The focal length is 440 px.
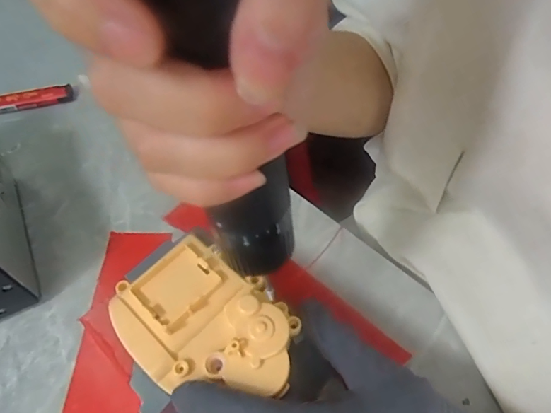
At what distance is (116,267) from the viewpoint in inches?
12.26

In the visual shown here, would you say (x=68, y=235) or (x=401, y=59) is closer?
(x=401, y=59)

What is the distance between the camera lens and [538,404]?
24.0 centimetres

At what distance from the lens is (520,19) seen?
0.19 m

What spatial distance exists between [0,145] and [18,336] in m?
0.18

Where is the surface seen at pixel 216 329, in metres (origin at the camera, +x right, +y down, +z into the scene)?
(-0.031, 0.064, 0.231)

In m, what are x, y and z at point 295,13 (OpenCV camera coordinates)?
(0.005, -0.046, 0.106)

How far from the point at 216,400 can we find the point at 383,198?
201 millimetres

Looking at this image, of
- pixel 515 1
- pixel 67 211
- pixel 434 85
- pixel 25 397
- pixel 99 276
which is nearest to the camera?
pixel 515 1

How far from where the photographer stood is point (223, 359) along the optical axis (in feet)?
0.72

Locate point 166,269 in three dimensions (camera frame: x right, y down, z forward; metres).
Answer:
(-0.061, 0.035, 0.245)

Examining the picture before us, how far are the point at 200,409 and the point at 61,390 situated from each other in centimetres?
12.3

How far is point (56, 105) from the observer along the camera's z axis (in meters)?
0.41

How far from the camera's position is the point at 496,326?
0.890ft

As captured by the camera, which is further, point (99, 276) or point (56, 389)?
point (99, 276)

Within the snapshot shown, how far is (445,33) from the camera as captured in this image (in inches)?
8.95

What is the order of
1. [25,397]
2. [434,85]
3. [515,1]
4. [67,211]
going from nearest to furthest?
1. [515,1]
2. [434,85]
3. [25,397]
4. [67,211]

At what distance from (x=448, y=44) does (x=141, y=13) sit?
0.18 meters

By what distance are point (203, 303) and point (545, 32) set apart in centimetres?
19.8

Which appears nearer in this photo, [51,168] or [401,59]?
[401,59]

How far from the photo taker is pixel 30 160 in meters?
0.38

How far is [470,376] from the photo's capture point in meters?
0.27

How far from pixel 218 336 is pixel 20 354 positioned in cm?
14.9
